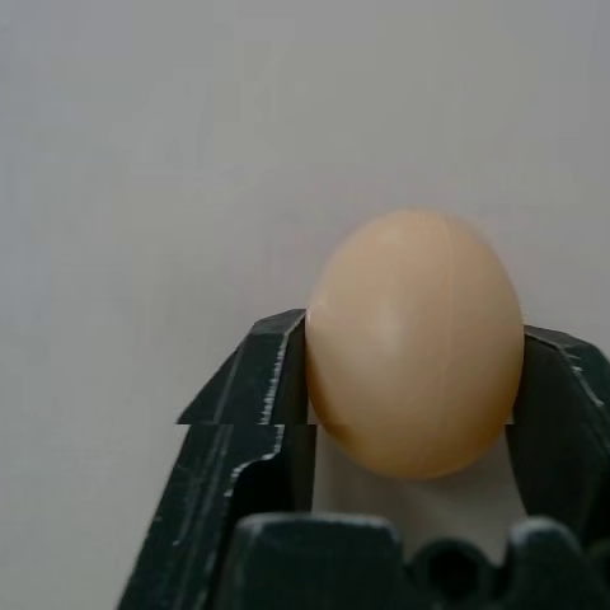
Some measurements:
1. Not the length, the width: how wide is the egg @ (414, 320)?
3.6 cm
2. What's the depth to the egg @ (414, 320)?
7.9 cm
